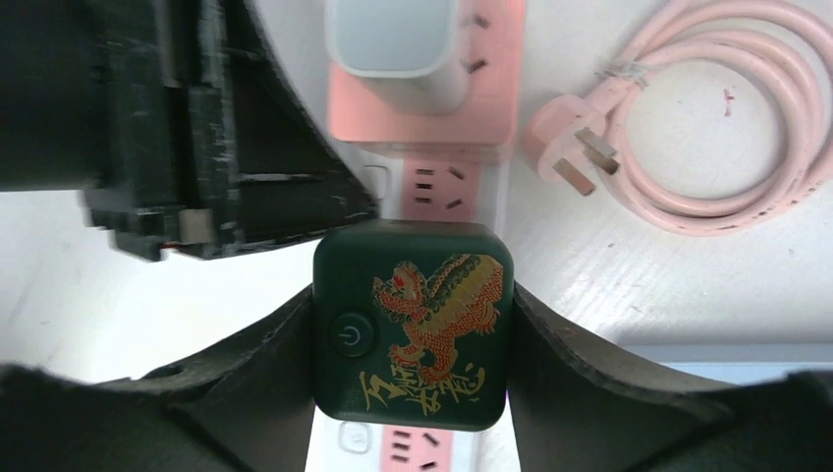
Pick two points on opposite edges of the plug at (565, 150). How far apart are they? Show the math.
Real size ≈ 3.4 cm
Opposite edges: (539, 173), (604, 118)
Size in the image = √((604 - 539)² + (173 - 118)²) = 85 px
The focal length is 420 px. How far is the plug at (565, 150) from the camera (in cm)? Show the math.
Depth = focal length · real size / size in the image = 420 · 3.4 / 85 = 16.8 cm
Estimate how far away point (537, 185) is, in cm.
20.0
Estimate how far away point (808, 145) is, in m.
0.17
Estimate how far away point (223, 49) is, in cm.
12.1
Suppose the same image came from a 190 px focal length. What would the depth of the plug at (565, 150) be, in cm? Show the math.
Depth = focal length · real size / size in the image = 190 · 3.4 / 85 = 7.6 cm
